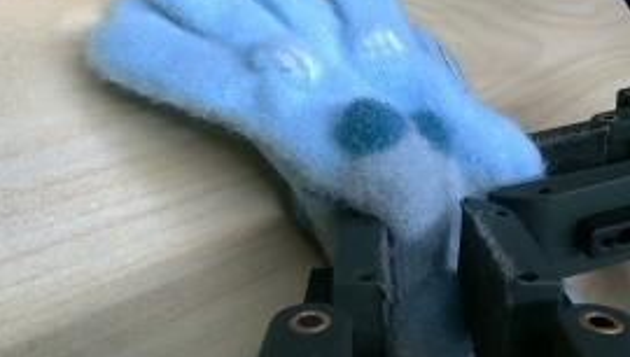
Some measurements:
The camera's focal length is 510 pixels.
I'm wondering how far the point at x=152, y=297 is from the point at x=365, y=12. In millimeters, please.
76 mm
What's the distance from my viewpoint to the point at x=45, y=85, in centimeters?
10.3 cm
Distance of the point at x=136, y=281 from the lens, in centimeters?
9.5 cm
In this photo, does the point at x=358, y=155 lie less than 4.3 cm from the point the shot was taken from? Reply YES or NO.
NO
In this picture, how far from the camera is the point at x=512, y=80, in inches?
8.4 in
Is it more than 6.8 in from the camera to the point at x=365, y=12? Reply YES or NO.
NO
